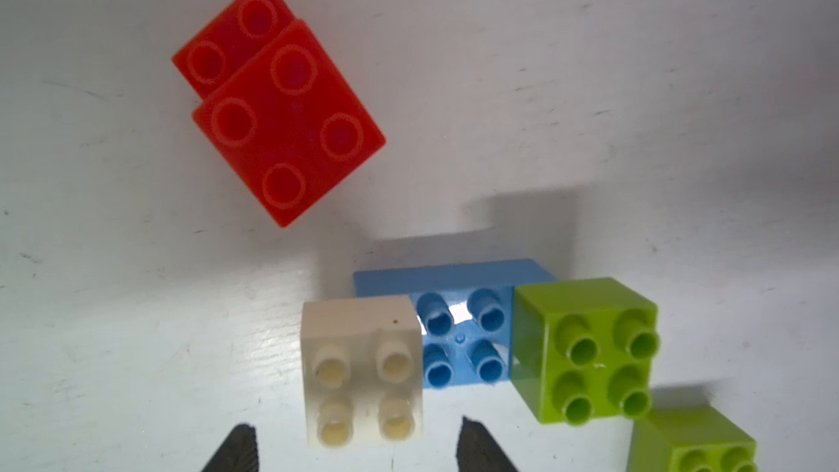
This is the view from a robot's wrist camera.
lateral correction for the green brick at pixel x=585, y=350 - right 0.06 meters
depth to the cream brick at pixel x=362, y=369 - 0.11 meters
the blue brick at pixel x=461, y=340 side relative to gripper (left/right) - right
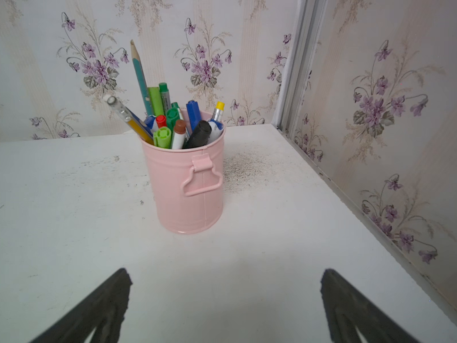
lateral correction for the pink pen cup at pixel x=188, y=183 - left 0.03 meters
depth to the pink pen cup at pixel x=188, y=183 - 0.20 meters
